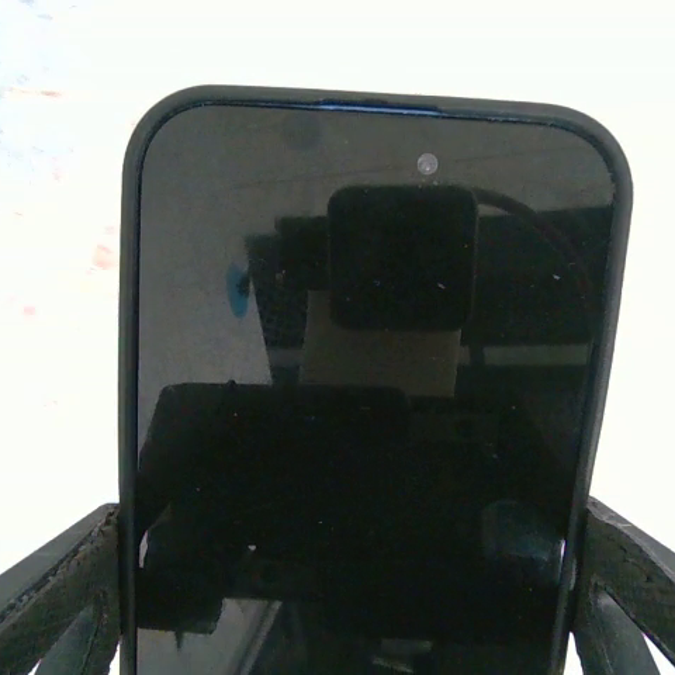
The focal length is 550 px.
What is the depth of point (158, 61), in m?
0.250
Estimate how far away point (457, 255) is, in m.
0.089
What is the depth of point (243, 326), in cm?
9.4
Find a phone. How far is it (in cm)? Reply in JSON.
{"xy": [371, 281], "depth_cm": 9.0}
